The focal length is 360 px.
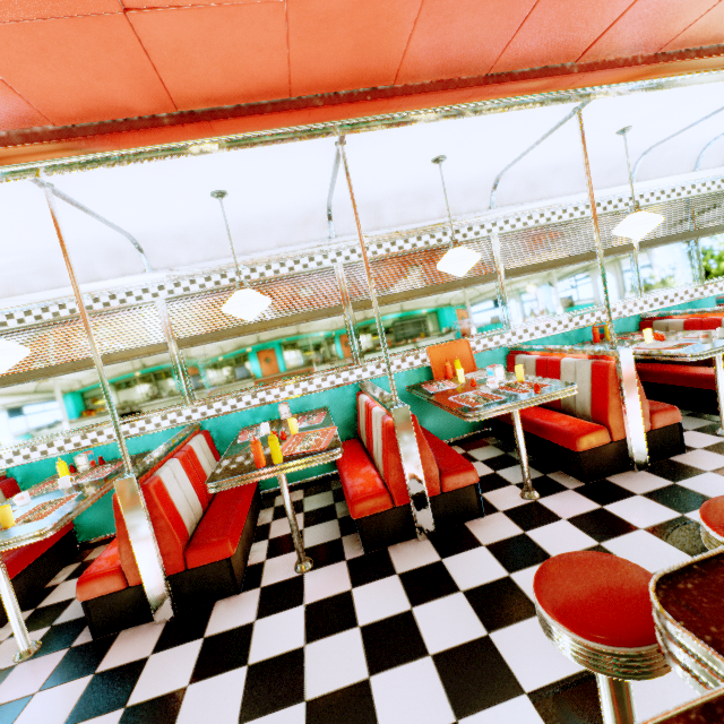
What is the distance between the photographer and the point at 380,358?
444 cm

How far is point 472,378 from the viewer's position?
12.0 feet

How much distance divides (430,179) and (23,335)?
461 centimetres

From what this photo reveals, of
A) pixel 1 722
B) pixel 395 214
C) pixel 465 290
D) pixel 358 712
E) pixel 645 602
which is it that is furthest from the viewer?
pixel 465 290

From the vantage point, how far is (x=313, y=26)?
1.76 metres

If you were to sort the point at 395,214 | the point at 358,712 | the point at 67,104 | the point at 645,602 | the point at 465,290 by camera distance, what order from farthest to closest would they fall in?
the point at 465,290 > the point at 395,214 > the point at 67,104 > the point at 358,712 > the point at 645,602

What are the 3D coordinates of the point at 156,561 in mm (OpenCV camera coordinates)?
(-1446, 1406, 2549)

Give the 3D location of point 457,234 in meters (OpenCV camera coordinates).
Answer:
(1.18, -1.57, 4.47)

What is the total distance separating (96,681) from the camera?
2.21m

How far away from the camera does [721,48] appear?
2.72 meters

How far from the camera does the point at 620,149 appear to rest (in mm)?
4254

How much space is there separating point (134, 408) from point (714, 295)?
25.5 ft

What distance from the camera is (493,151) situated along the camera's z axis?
11.4ft

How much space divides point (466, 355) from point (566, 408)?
49.8 inches

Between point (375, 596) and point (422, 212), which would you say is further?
point (422, 212)

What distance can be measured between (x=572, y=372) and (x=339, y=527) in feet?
8.76

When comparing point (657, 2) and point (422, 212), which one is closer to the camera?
point (657, 2)

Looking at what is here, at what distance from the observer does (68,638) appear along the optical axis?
8.68 feet

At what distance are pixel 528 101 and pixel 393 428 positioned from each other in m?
2.51

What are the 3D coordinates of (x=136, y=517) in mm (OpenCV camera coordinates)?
(-1565, 1078, 2510)

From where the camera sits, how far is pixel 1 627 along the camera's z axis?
9.66ft

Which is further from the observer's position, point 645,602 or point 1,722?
point 1,722

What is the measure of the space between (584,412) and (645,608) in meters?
2.74
